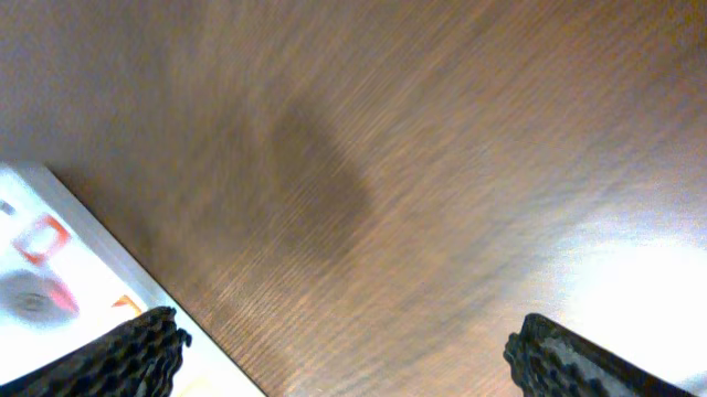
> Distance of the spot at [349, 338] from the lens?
about 0.177 m
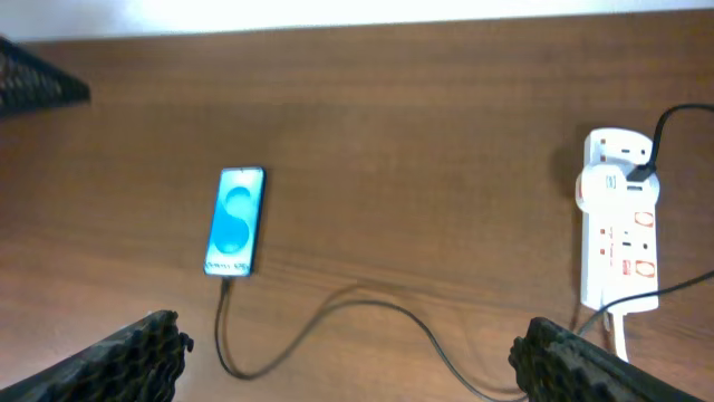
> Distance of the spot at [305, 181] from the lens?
about 0.524 m
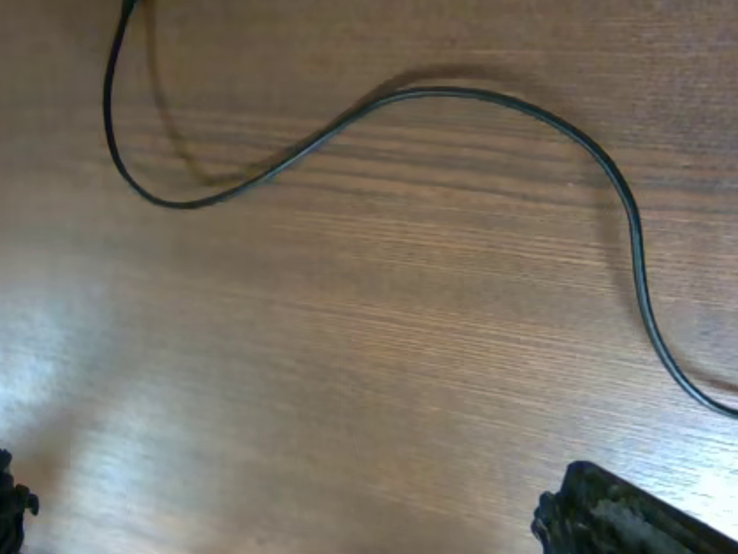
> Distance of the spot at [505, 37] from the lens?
about 0.283 m
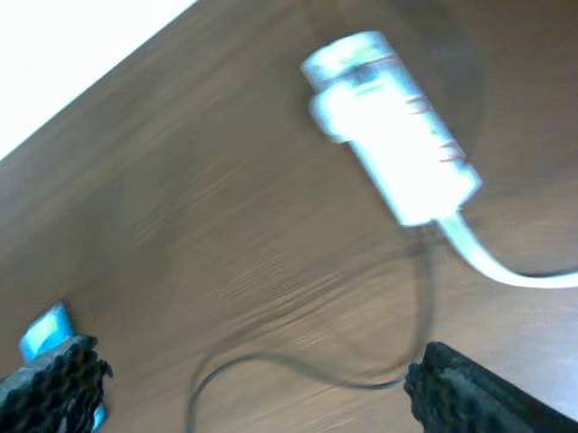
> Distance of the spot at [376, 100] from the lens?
about 0.360 m
